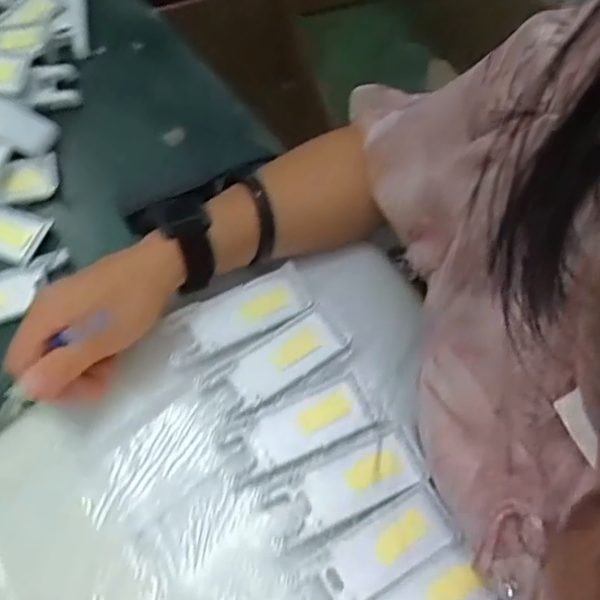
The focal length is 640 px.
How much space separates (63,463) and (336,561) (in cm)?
19.1

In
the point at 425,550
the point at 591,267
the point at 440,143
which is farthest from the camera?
the point at 425,550

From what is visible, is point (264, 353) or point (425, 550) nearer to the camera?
point (425, 550)

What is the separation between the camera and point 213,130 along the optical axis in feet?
1.863

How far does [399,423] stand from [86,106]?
36.8 cm

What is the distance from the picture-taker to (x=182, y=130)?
554 mm

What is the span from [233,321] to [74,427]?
129mm

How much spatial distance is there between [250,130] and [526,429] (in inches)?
14.32

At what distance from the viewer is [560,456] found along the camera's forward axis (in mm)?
305

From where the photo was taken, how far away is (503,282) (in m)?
0.287

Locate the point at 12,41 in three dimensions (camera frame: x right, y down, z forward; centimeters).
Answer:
(-25.4, -22.8, 56.5)

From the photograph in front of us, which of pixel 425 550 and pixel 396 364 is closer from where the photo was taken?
pixel 425 550

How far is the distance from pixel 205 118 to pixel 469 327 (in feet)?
1.157

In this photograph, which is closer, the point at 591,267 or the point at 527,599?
the point at 591,267

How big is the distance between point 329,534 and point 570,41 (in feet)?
0.965

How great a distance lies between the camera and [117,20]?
1.854ft

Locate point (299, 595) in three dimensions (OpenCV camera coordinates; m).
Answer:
(0.000, 0.175, 0.379)

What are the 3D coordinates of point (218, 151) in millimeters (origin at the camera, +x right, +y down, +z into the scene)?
(-70, -128, 550)

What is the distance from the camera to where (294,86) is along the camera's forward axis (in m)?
1.003

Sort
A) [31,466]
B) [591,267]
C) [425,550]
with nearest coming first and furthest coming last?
[591,267]
[425,550]
[31,466]

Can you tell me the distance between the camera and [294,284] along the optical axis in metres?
0.459

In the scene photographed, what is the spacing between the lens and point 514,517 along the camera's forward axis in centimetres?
33.0

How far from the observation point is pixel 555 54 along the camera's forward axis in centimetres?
24.4
